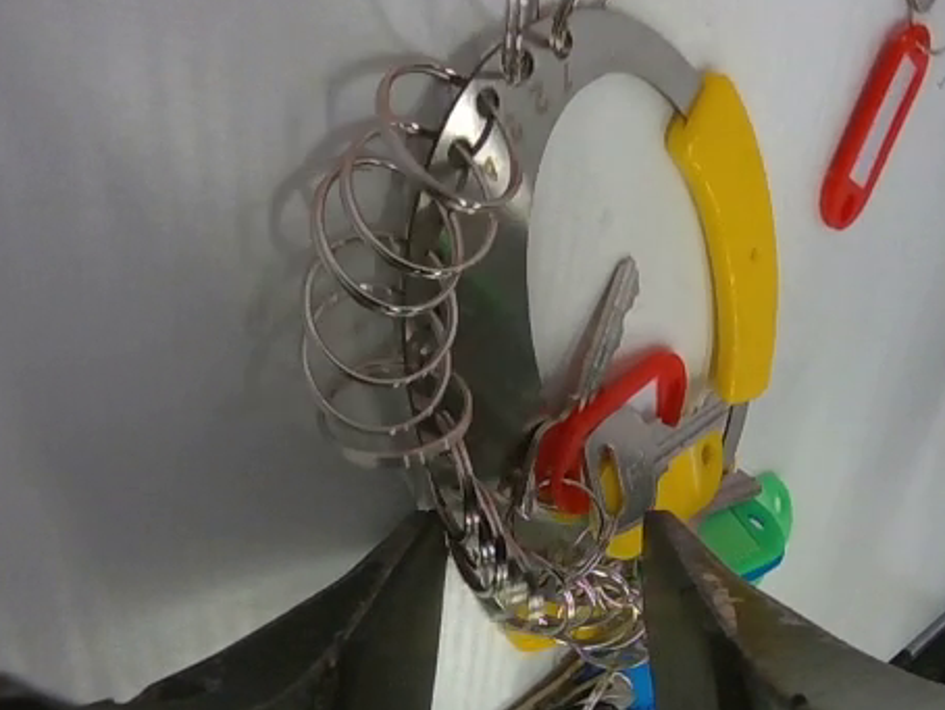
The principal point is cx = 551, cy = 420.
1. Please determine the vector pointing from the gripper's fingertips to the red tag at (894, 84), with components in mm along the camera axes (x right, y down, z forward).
(84, -99, 42)
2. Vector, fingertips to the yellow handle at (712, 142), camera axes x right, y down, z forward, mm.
(32, -71, 2)
